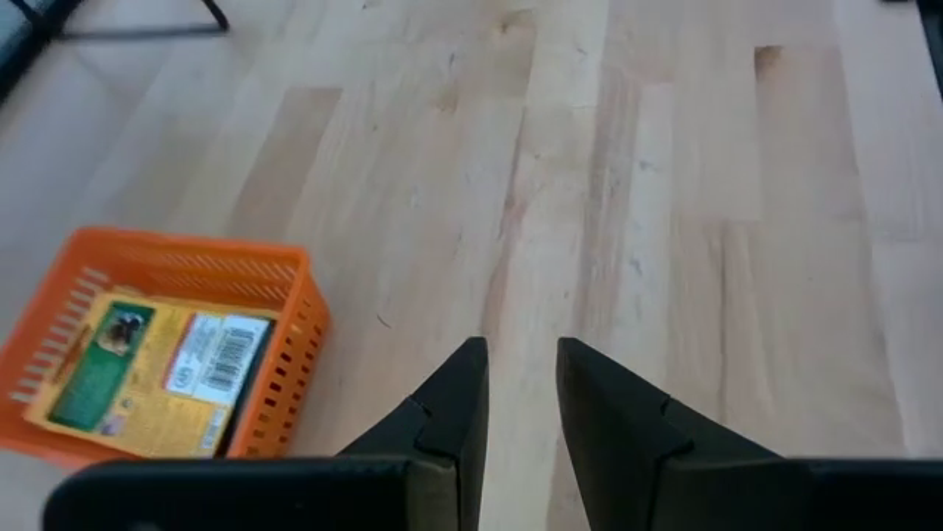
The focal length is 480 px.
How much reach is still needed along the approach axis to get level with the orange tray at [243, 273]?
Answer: 0.138m
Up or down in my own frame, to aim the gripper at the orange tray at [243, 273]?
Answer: down
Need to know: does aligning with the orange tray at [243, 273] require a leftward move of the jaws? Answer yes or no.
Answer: yes
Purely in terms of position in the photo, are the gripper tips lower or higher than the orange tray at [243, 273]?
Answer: lower
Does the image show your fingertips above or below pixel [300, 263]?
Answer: below
